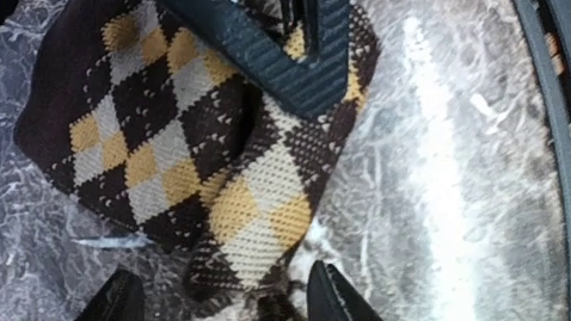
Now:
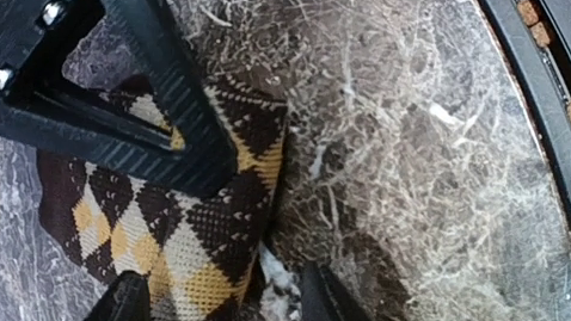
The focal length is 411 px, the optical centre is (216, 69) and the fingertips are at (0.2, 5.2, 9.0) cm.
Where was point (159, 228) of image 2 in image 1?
[203, 154]
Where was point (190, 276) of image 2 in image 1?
[279, 205]
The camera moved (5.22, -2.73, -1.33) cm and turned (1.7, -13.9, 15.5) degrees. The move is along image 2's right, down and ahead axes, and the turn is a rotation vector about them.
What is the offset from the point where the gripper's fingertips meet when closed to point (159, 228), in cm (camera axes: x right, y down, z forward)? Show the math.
Match in image 1: (203, 154)
Lens distortion: small
With the camera's turn undone = (203, 154) rotated by (-1.7, 13.9, -15.5) degrees = (329, 156)
Parallax in x = 329 - 159 = 170 px
Pixels from centre = 329 - 216 = 113 px
Depth = (focal length * move right - pixels from centre * move ahead) / parallax = (411 * 5.22 - 113 * (-1.33)) / 170 = (2145.42 - (-150.29)) / 170 = 2295.71 / 170 = 13.5 cm
Right of the camera ≈ -2.0 cm
Down from the camera ≈ 5.5 cm
Offset = (right, down, depth) - fingertips = (-2.0, 5.5, 13.5) - (0.2, 5.2, 9.0) = (-2.2, 0.3, 4.5) cm
Between the fingers? no
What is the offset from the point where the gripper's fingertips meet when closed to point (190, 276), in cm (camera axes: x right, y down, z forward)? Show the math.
Match in image 1: (279, 205)
Lens distortion: significant, but it mostly cancels in the depth
With the camera's turn undone = (279, 205) rotated by (-1.7, 13.9, -15.5) degrees = (428, 192)
Parallax in x = 428 - 190 = 238 px
Pixels from centre = 428 - 216 = 212 px
Depth = (focal length * move right - pixels from centre * move ahead) / parallax = (411 * 5.22 - 212 * (-1.33)) / 238 = (2145.42 - (-281.96)) / 238 = 2427.38 / 238 = 10.2 cm
Right of the camera ≈ -0.7 cm
Down from the camera ≈ 5.6 cm
Offset = (right, down, depth) - fingertips = (-0.7, 5.6, 10.2) - (0.2, 5.2, 9.0) = (-0.9, 0.4, 1.2) cm
Between the fingers? maybe
